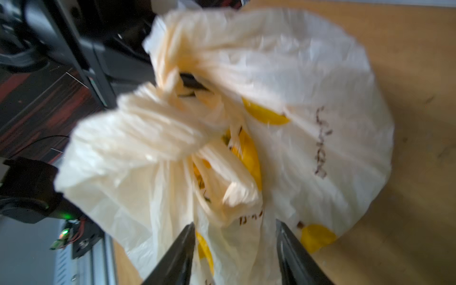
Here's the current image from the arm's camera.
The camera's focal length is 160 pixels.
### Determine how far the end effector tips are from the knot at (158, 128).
Around 0.070 m, I'd say.

